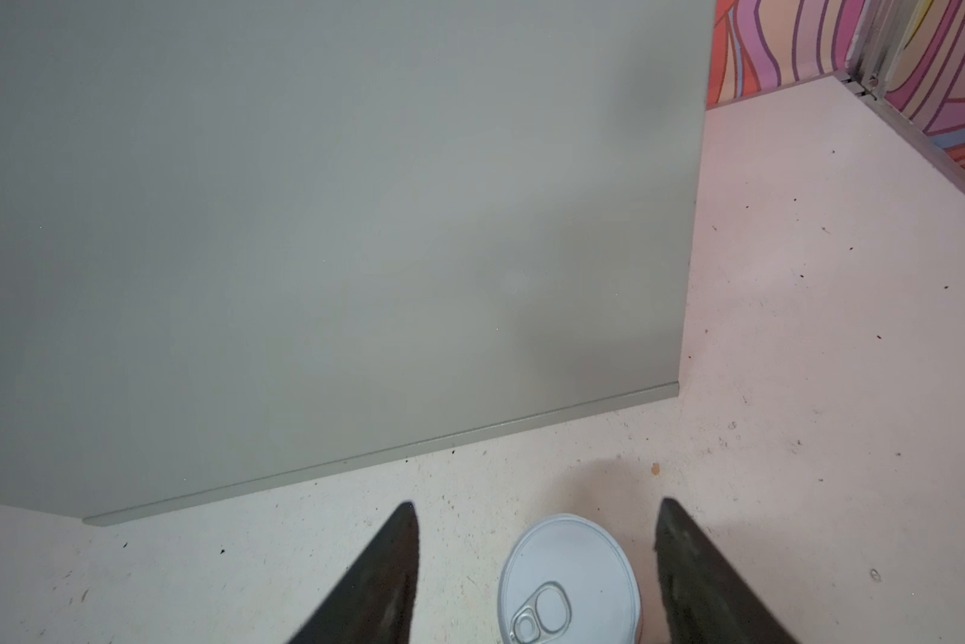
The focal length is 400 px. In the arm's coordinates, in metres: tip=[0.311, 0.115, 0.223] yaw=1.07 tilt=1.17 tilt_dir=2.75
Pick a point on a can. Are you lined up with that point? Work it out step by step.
Can: pixel (570, 582)
Spot straight below the gripper: (601, 588)
Gap right in the picture ≈ -0.015 m
Gap up in the picture ≈ 0.003 m
Picture right, in the arm's axes = (cos(yaw), sin(yaw)) = (cos(1.07), sin(1.07)) = (0.480, 0.877)
Picture up, in the arm's axes = (-sin(yaw), cos(yaw)) = (-0.877, 0.480)
Move = gap right · picture right + gap up · picture up = -0.015 · (0.480, 0.877) + 0.003 · (-0.877, 0.480) = (-0.010, -0.012) m
Goal = tip + move = (0.311, 0.115) + (-0.010, -0.012) = (0.301, 0.103) m
Length of the move = √((-0.010)² + (-0.012)²) = 0.016 m
Lined up (within 0.02 m)? 0.016 < 0.02, so yes
